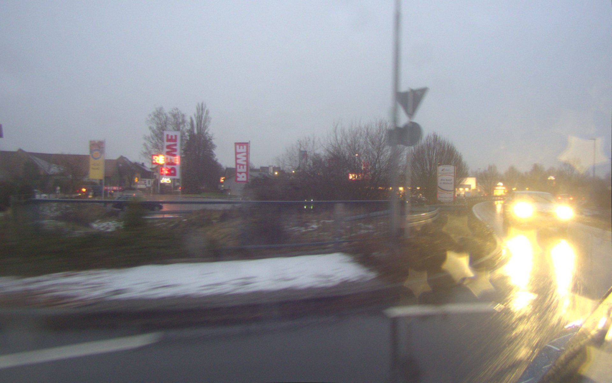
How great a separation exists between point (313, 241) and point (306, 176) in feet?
37.7

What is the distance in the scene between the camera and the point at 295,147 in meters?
21.2

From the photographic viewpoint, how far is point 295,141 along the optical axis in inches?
813

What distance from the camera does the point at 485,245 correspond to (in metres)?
6.93

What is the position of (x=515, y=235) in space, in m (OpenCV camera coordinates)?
(7.08, 1.52, 10.50)

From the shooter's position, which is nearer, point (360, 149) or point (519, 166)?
point (360, 149)

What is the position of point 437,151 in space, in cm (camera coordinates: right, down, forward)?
(1403, -362, 3273)

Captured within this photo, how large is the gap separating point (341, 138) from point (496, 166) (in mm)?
53691

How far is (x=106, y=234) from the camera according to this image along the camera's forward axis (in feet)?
19.4

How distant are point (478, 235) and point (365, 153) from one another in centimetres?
1524

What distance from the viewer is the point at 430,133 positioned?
111 ft

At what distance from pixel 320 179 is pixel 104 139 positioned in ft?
85.7

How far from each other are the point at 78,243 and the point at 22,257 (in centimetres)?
87

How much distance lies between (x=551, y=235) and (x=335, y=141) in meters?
12.5

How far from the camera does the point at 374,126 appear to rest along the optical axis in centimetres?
2823

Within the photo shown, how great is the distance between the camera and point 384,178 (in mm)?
20336

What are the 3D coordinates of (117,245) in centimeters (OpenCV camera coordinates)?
(-333, 101, 573)

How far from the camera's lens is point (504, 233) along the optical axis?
10.8 metres

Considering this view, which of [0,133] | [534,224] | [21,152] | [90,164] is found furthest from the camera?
[21,152]

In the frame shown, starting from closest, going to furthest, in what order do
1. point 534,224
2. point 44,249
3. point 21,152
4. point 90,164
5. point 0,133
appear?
point 44,249, point 534,224, point 90,164, point 0,133, point 21,152

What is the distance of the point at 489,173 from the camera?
61.8 m

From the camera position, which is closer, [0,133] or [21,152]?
[0,133]
